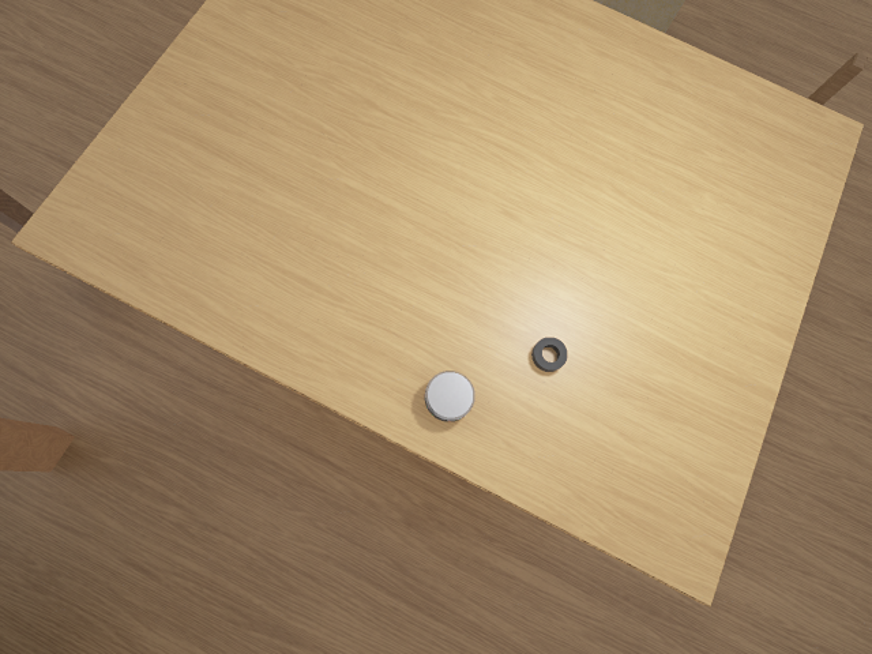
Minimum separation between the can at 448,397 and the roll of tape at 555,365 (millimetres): 125
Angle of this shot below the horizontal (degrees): 74
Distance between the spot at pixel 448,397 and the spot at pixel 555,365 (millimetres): 200
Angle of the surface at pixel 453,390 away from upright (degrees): 90
